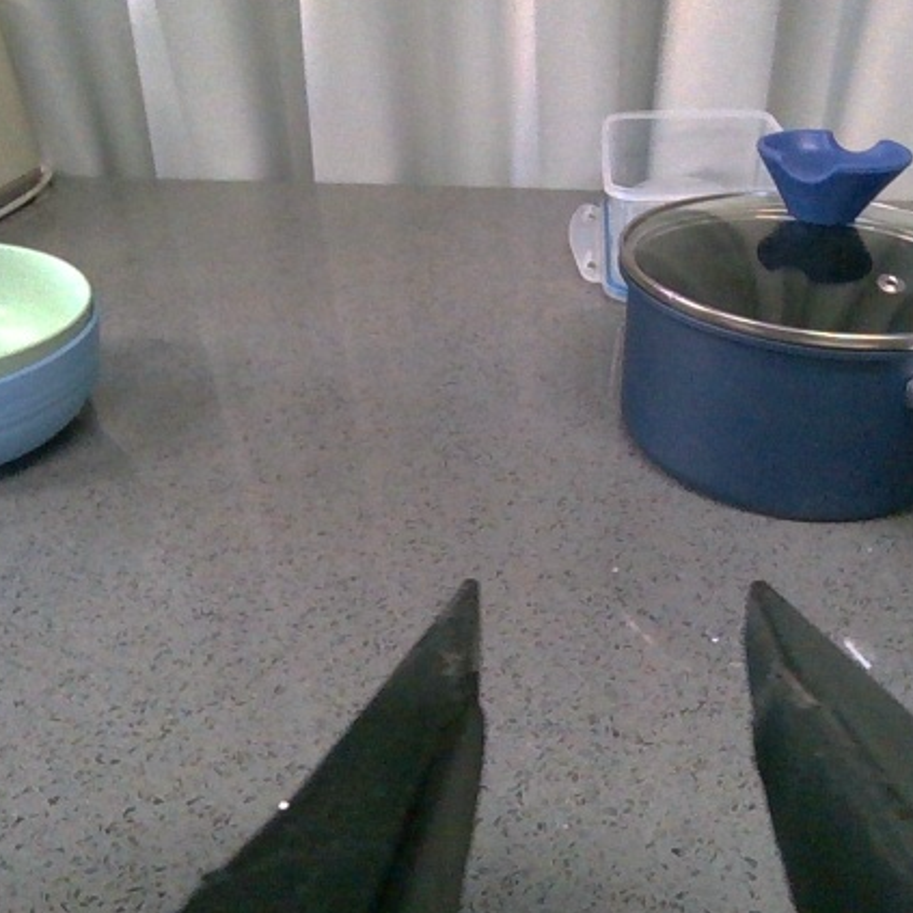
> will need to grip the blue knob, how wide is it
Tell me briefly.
Measured across, the blue knob comes to 4.9 centimeters.
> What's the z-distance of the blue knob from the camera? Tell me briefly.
The estimated depth of the blue knob from the camera is 34.1 centimeters.
